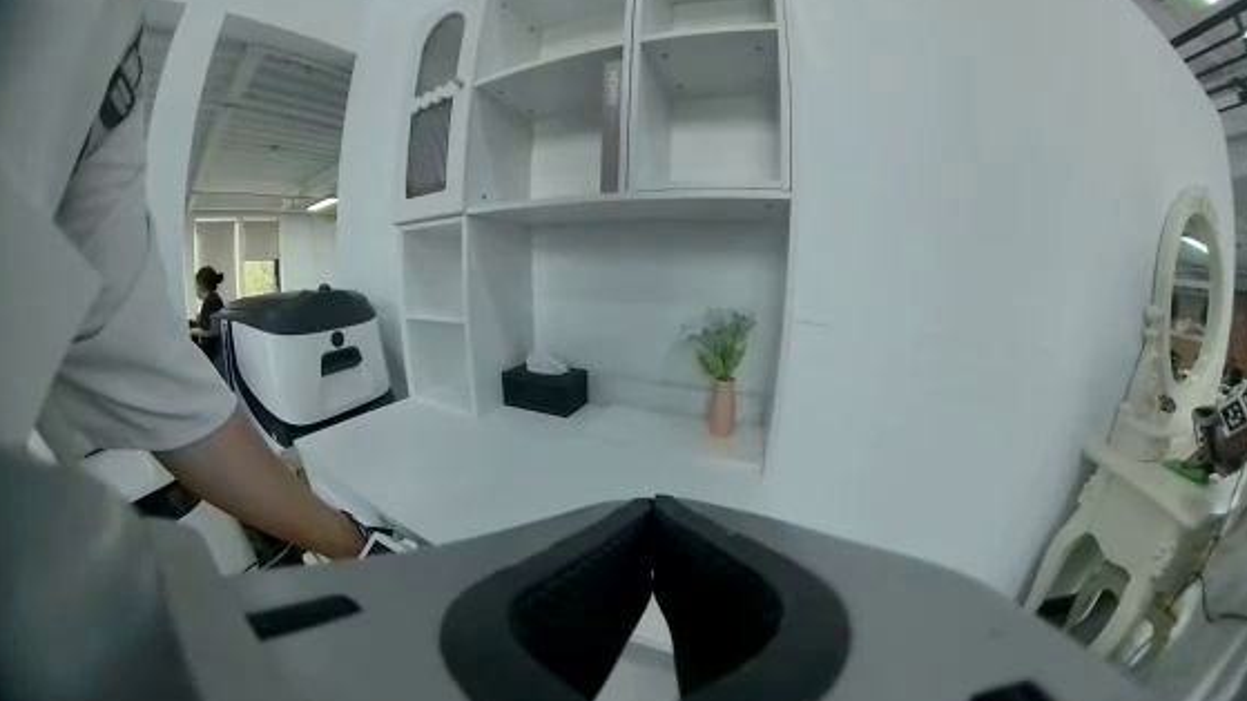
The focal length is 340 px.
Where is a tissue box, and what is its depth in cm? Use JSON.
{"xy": [547, 389], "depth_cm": 82.9}
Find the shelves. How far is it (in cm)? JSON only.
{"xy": [614, 63], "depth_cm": 54.0}
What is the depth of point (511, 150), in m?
0.793
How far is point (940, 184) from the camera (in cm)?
58.7
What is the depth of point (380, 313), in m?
1.228
